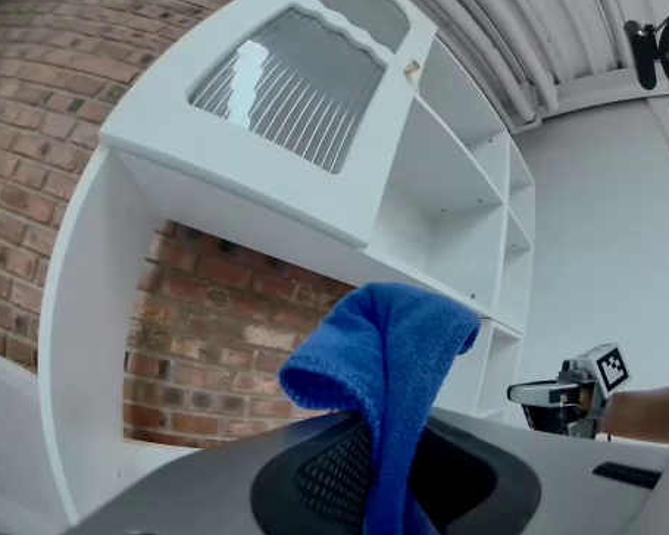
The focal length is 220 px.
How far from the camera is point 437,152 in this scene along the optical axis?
0.44m

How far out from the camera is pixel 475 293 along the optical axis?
1.580ft

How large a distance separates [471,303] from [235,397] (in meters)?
0.56

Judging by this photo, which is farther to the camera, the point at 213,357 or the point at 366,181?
the point at 213,357

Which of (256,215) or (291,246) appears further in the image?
(291,246)

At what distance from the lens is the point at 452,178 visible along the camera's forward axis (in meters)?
0.50

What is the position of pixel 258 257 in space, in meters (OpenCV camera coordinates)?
(-0.173, -0.023, 0.510)

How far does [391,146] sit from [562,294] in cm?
99.1

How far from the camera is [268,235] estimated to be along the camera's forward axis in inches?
12.56

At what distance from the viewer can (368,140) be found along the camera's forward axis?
0.856ft

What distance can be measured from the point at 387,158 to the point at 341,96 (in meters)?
0.10

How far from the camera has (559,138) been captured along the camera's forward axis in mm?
829

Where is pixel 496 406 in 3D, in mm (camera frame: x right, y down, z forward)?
(513, 449, 508)

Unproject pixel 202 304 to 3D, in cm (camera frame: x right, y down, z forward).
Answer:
(-28.1, 7.1, 44.8)

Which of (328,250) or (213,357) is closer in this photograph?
(328,250)

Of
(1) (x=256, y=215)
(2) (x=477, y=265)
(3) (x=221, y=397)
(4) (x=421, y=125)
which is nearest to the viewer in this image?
(1) (x=256, y=215)

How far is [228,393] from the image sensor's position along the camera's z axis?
448mm

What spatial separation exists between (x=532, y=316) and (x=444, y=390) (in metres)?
0.65

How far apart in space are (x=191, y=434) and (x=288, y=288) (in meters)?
0.41

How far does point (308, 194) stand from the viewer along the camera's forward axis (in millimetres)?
221

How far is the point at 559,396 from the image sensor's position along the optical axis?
169mm

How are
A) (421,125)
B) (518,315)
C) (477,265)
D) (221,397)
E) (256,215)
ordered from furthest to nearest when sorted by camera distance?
(518,315) → (477,265) → (221,397) → (421,125) → (256,215)

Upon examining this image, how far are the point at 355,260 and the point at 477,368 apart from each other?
15.87 inches
